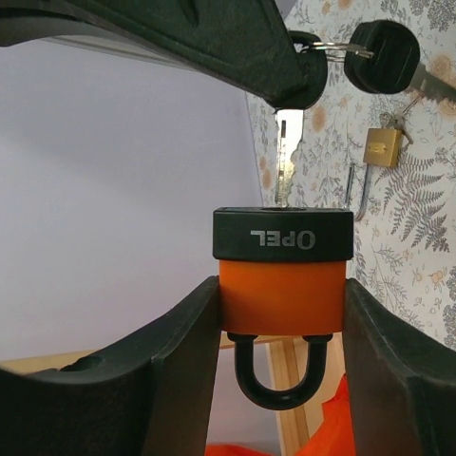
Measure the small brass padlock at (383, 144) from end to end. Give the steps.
Actual size ≈ 4.5 cm
Endpoints: (379, 165), (386, 129)
Size in the image = √((386 − 379)² + (165 − 129)²) = 37 px
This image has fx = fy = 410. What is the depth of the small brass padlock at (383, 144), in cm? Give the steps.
Distance = focal length × actual size ÷ size in the image = 410 × 4.5 ÷ 37 = 49.9 cm
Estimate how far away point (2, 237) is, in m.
0.62
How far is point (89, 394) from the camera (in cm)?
4.7
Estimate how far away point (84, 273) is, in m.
0.66
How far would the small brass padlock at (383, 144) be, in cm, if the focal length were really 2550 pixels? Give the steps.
Distance = focal length × actual size ÷ size in the image = 2550 × 4.5 ÷ 37 = 310.1 cm
